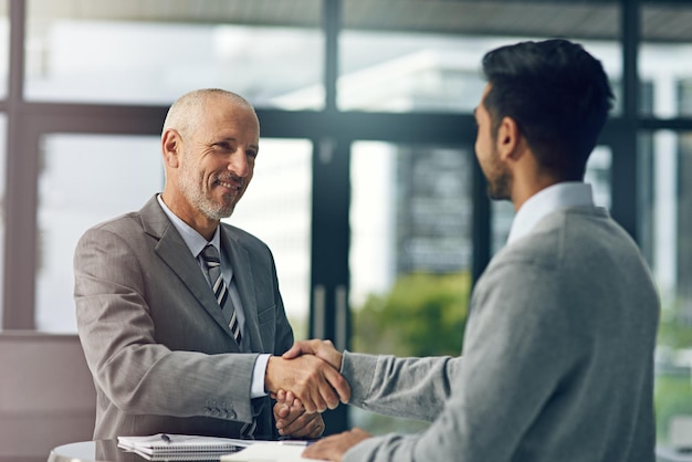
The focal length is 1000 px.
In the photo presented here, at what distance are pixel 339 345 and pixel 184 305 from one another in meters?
2.96

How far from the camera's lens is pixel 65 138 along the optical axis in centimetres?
502

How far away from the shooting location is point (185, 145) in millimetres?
2361

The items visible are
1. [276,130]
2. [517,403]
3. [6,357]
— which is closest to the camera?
[517,403]

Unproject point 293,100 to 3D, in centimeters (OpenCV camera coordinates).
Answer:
(-27, -68, 514)

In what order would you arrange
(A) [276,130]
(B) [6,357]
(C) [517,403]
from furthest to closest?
1. (A) [276,130]
2. (B) [6,357]
3. (C) [517,403]

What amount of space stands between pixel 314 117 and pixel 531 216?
369 centimetres

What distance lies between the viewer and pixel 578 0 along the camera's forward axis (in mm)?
5469

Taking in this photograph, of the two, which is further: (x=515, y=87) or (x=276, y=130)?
(x=276, y=130)

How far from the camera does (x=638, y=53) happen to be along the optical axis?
538cm

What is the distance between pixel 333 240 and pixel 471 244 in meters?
0.75

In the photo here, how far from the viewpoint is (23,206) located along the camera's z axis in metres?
4.98

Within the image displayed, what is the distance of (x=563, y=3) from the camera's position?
216 inches

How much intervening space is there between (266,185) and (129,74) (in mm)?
893

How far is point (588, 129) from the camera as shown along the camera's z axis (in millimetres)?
1502

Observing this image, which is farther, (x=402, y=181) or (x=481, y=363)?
(x=402, y=181)

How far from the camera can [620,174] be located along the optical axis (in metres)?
5.39

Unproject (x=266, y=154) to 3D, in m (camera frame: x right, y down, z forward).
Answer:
(-0.41, -0.40, 5.13)

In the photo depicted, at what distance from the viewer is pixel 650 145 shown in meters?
5.45

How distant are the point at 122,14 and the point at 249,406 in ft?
11.8

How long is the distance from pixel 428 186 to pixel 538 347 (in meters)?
3.97

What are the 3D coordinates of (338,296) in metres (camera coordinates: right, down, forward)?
(-0.04, 0.34, 5.12)

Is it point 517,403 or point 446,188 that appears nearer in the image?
point 517,403
